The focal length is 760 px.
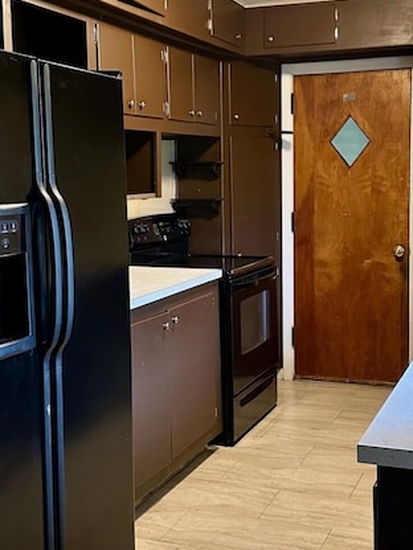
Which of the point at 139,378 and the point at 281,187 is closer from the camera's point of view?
the point at 139,378

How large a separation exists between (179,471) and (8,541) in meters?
1.59

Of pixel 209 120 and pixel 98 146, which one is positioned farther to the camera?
pixel 209 120

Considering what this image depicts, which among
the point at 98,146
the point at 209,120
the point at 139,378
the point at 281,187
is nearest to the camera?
the point at 98,146

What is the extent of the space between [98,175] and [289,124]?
9.60 ft

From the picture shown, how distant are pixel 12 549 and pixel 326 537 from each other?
1329mm

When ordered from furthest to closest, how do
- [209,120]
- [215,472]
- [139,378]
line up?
1. [209,120]
2. [215,472]
3. [139,378]

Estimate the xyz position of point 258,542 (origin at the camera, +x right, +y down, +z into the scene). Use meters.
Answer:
(0.20, 1.02, 2.94)

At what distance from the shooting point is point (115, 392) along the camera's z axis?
259 cm

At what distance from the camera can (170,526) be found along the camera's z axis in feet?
10.2

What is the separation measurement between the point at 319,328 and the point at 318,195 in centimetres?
91

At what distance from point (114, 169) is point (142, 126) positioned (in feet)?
3.72

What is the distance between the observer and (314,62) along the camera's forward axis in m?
5.00

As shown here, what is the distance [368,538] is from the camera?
9.65 ft

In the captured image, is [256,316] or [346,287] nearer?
[256,316]

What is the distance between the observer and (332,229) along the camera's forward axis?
16.7ft

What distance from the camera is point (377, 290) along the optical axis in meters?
5.01

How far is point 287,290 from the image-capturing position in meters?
5.27

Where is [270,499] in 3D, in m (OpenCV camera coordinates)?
(0.28, 0.97, 3.33)

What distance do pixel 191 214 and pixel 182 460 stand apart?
5.44 ft

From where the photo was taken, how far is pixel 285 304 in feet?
17.3

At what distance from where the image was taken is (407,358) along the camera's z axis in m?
4.97

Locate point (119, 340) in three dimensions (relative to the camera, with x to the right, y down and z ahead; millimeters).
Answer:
(-291, 219, 2603)
